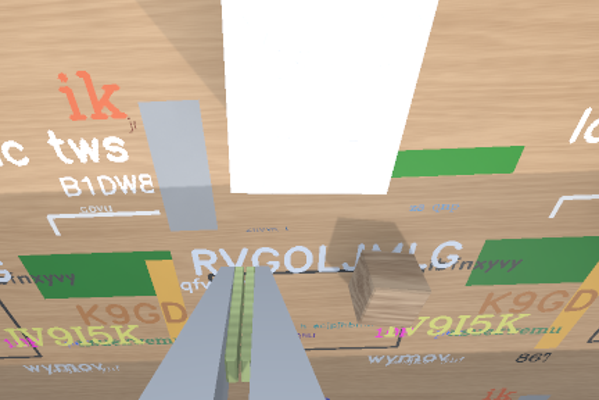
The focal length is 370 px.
The planar move that aligns the end effector with the cube at column 387, row 289 is 8.2 cm to the right and 8.3 cm down.
The arm brings its fingertips to pixel column 233, row 156 by translating the gripper 0.6 cm to the left, 1.7 cm up and 5.1 cm forward.
For pointing at the block at column 329, row 2, the required shift in the wrist image is up.
Moving straight along its axis, the tool tip reaches the level of the cube at column 387, row 289 after 10.3 cm.
The up/down move of the end effector in its own frame that lines it up with pixel column 347, row 52 is 5.2 cm up.
For the fingertips to be even with pixel column 347, row 52, the arm must advance 4.5 cm.
